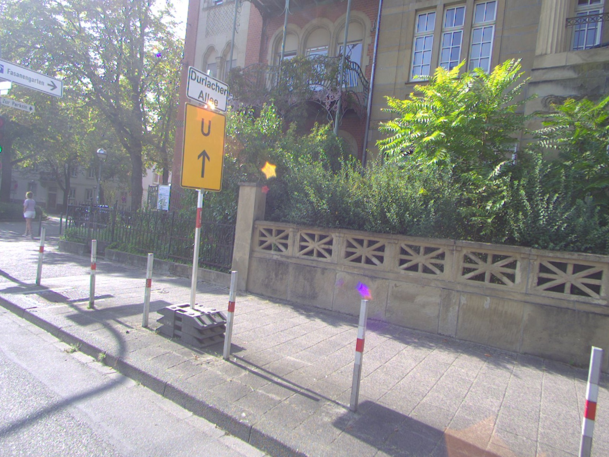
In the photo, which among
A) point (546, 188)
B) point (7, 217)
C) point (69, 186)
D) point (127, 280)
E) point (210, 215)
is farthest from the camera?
point (69, 186)

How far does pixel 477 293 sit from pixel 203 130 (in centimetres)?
420

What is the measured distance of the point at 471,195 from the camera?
5870mm

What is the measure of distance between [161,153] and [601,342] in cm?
2523

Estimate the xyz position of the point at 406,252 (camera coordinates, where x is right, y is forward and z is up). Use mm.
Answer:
(1733, 6407, -396)

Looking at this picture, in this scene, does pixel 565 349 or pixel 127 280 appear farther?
pixel 127 280

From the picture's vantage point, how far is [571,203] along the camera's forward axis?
535cm

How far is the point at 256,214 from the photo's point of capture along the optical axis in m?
7.32

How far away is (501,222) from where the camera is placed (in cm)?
591

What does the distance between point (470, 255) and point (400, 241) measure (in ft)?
3.36

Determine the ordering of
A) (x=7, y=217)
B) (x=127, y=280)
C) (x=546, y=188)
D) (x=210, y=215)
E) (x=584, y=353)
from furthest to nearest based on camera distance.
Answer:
(x=7, y=217)
(x=210, y=215)
(x=127, y=280)
(x=546, y=188)
(x=584, y=353)

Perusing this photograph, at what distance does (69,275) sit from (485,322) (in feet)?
25.3

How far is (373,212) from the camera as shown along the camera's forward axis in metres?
6.21

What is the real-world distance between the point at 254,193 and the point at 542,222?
475 cm

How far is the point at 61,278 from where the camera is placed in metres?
7.29

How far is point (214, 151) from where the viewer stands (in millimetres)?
4418

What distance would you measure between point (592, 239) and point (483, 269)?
1346mm

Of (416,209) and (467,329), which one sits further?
(416,209)

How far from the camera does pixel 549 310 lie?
4.87m

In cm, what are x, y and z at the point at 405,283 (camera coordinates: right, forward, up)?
(156, 582, -83)

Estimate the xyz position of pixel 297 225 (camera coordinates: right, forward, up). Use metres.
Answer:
(-0.14, 6.73, 0.05)

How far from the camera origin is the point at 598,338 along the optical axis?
15.2 ft

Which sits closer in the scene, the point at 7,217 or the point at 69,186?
the point at 7,217
